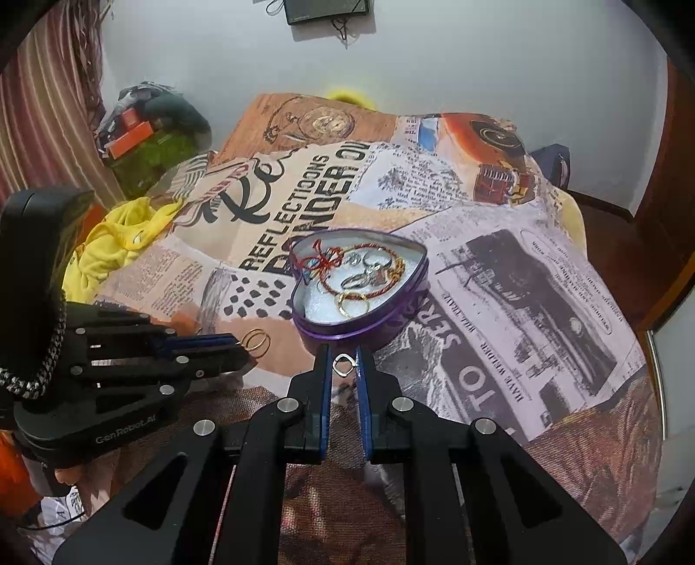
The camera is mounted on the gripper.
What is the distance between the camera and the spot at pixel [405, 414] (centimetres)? 7.4 cm.
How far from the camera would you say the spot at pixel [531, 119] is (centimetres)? 92.8 cm from the camera.
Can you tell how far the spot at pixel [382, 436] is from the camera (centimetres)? Approximately 6.9 cm.
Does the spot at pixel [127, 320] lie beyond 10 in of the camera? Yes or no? No
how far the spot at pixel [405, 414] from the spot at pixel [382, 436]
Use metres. I get 0.010 m.
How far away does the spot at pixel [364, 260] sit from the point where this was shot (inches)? 7.7 in or so.
